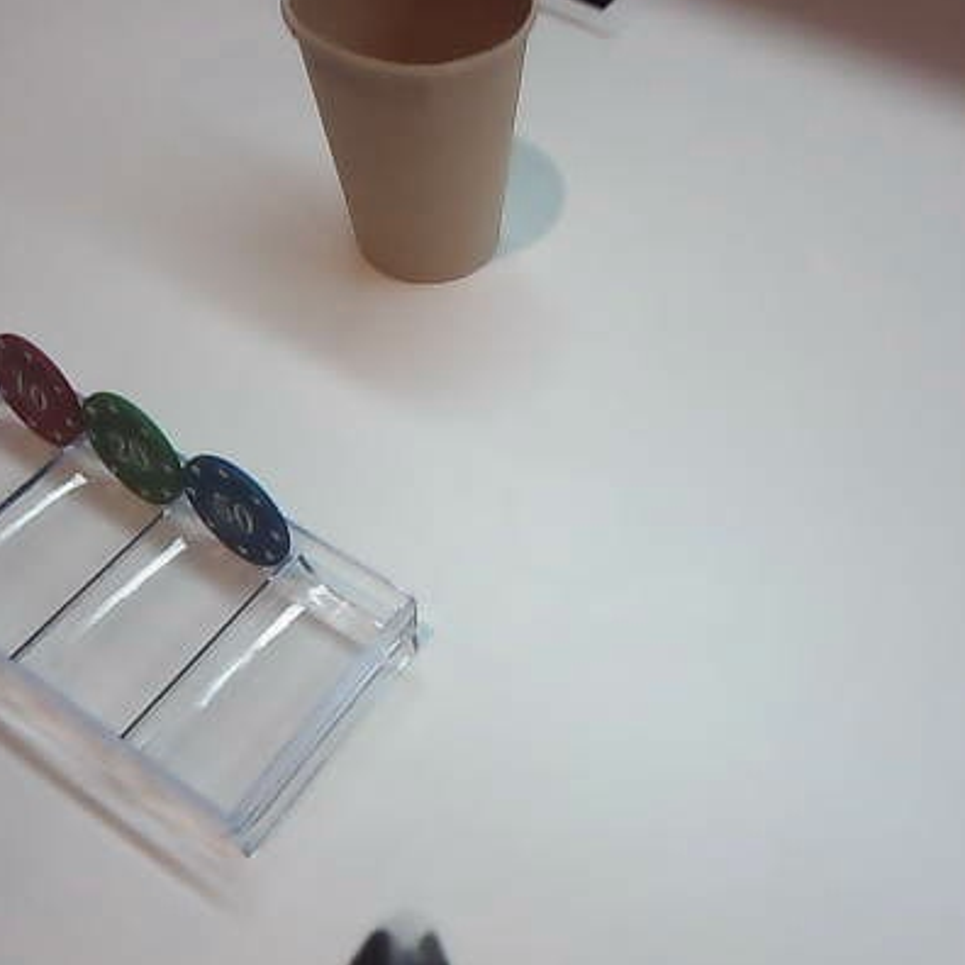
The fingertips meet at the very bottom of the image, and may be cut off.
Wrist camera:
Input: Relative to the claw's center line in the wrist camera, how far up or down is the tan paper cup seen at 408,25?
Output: up 0.023 m
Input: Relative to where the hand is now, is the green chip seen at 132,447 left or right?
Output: left
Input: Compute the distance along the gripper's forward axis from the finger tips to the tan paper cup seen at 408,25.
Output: about 0.339 m
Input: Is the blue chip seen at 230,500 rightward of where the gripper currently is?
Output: nope
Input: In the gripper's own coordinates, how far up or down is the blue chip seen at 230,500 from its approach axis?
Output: down 0.078 m
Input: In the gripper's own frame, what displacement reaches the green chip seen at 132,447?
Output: left 0.103 m, down 0.072 m, forward 0.217 m
